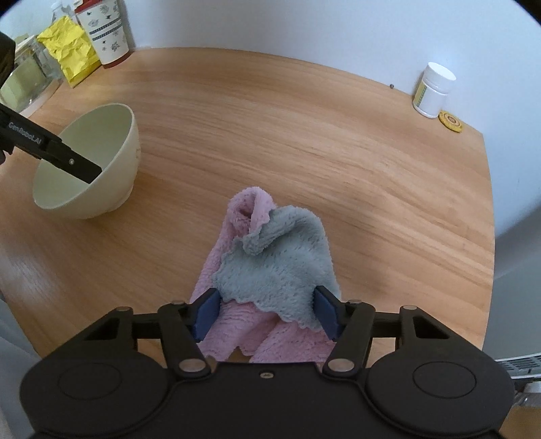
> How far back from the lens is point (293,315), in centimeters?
12.1 centimeters
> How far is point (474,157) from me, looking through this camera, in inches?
9.2 inches
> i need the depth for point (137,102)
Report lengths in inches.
11.2 inches
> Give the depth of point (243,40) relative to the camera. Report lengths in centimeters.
31.1 centimeters
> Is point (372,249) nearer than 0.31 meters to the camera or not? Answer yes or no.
yes
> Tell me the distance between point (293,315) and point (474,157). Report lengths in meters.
0.307 meters
